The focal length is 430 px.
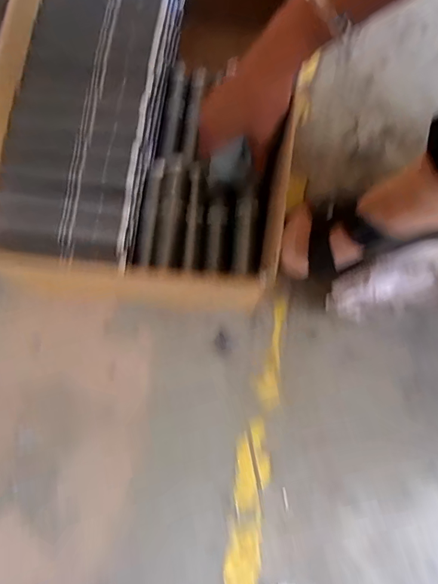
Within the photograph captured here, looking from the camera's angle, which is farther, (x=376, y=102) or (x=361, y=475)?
(x=376, y=102)

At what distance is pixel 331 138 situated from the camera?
56.0 centimetres

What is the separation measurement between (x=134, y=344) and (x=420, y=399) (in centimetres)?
33.7

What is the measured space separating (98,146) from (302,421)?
0.370 m

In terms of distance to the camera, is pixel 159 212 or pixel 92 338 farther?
pixel 92 338

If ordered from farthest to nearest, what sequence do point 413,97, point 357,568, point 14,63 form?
point 413,97
point 357,568
point 14,63

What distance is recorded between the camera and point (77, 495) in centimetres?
48.8

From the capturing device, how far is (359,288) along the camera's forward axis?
0.504m

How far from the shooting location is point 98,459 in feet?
1.646

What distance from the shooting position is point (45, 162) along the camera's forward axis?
41.4cm

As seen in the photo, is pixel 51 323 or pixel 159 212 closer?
pixel 159 212

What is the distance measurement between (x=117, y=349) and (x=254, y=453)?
7.84 inches

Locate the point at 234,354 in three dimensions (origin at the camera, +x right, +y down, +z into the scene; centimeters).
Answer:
(1.9, 7.3, 52.3)

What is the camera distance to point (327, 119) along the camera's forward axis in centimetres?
56.9

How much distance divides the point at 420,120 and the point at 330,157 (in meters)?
0.125

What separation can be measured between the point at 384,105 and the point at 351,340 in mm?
315

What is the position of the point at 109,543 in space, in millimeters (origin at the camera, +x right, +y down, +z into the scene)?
(-116, 264, 474)

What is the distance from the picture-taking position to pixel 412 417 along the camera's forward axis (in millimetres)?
499

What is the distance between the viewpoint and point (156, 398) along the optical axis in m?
0.519

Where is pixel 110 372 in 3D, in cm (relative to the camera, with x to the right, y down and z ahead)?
(-13.0, 9.5, 52.4)

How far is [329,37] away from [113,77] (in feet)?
0.707

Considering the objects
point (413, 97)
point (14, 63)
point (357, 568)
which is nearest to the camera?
point (14, 63)

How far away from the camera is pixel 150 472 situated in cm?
49.9
